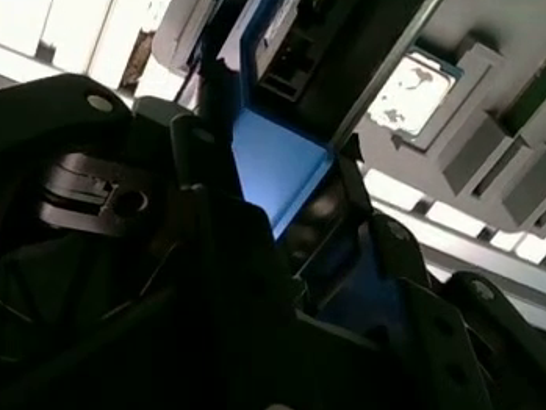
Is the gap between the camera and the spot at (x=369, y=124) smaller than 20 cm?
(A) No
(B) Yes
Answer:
A
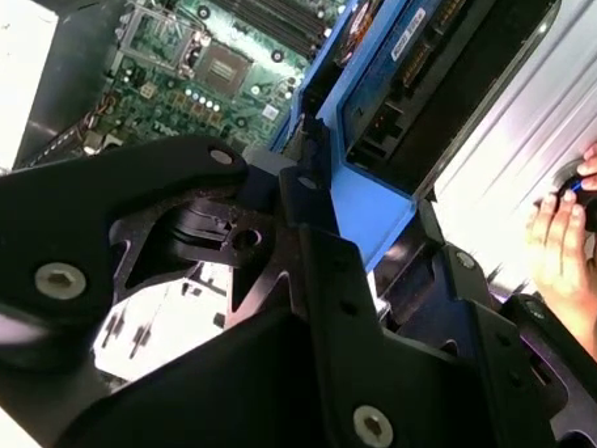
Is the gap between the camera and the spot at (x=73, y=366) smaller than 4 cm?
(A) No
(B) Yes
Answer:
A
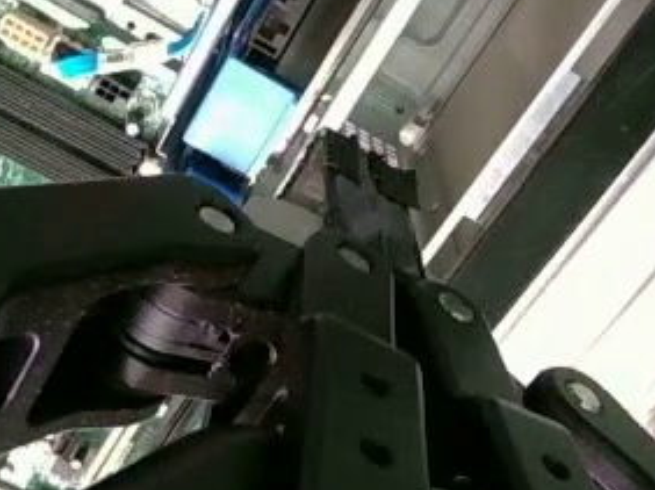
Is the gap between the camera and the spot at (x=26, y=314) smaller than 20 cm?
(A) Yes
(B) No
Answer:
A
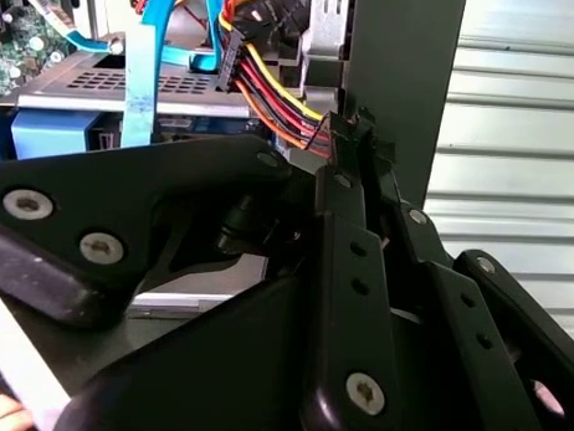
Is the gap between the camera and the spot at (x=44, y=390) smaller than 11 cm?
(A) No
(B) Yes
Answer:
B
